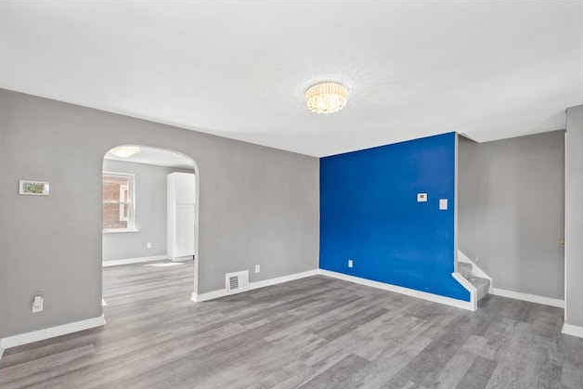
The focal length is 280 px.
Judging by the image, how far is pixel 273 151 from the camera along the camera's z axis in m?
5.05

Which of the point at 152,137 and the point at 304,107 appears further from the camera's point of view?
the point at 152,137

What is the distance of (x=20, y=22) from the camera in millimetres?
1642

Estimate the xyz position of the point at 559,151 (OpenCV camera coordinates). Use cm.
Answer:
(378, -60, 394)

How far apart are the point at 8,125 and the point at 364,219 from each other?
4.87 metres

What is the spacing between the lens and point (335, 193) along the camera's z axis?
5612mm

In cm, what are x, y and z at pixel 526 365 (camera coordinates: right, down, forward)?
(204, 148, 241)

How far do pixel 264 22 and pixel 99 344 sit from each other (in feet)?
10.3

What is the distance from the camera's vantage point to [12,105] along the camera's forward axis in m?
2.63

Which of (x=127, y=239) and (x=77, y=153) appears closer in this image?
(x=77, y=153)

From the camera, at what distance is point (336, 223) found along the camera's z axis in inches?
220

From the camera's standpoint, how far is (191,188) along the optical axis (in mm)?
7244

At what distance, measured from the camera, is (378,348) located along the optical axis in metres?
2.67

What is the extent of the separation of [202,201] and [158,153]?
238 centimetres

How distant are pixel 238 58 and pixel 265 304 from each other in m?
3.11

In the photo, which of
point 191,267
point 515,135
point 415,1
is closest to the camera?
point 415,1

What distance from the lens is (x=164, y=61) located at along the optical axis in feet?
6.82

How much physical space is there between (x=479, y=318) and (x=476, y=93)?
2.66 meters

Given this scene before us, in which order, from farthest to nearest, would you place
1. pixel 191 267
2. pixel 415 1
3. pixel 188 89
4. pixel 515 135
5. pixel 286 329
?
pixel 191 267, pixel 515 135, pixel 286 329, pixel 188 89, pixel 415 1

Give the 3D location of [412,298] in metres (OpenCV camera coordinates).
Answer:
(1.83, 1.57, 4.19)

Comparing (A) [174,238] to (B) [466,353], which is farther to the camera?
(A) [174,238]

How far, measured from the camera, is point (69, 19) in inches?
63.6

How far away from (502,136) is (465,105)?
1.86 meters
